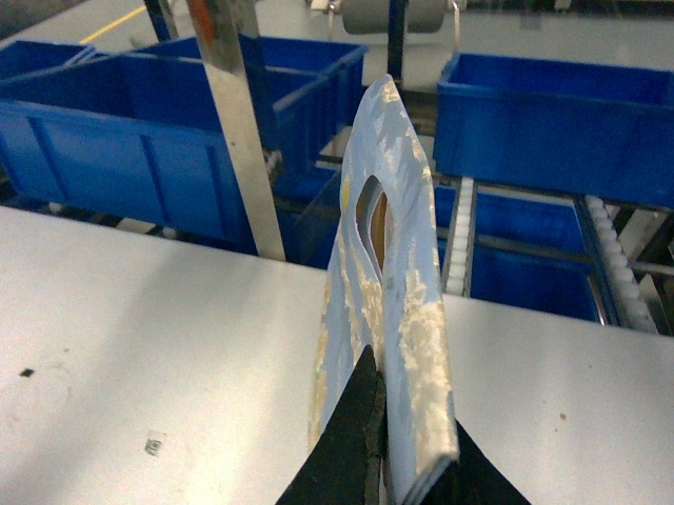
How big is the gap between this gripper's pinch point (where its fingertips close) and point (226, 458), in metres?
0.338

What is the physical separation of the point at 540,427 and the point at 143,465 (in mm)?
363

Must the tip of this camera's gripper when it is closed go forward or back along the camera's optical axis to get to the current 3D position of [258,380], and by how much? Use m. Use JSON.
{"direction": "forward", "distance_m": 0.328}

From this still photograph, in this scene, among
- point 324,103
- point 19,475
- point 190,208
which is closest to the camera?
point 19,475

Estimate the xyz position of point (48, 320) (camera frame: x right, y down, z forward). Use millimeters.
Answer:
(-349, 67, 491)

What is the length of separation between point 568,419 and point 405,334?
397 mm

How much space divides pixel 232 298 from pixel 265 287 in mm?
42

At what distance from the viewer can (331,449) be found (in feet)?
0.218

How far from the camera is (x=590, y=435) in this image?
0.380 metres

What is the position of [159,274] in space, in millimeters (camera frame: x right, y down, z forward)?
(-238, 13, 537)

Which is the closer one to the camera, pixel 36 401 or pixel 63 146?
pixel 36 401

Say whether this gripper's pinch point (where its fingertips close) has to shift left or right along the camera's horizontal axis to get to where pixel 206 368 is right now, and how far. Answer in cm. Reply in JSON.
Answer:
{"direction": "left", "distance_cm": 15.5}

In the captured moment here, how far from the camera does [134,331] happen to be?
0.477 m

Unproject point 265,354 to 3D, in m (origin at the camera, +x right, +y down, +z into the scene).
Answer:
(-0.085, 0.097, 0.450)

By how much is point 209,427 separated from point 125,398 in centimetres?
9.7

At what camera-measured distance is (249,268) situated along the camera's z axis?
53.4 cm

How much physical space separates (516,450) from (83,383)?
0.430 meters

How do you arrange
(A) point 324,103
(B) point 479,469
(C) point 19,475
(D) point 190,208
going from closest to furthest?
(B) point 479,469 < (C) point 19,475 < (D) point 190,208 < (A) point 324,103

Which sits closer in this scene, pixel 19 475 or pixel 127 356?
pixel 19 475

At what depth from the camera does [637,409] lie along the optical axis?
395mm

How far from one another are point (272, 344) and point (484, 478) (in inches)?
16.19

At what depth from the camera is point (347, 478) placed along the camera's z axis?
6.2 centimetres

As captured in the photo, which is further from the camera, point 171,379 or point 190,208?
point 190,208

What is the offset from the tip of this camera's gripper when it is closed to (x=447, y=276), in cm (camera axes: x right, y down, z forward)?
(13.6, -0.5, 49.8)

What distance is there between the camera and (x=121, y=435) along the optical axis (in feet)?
1.298

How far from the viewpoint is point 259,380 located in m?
0.429

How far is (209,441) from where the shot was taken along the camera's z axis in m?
0.389
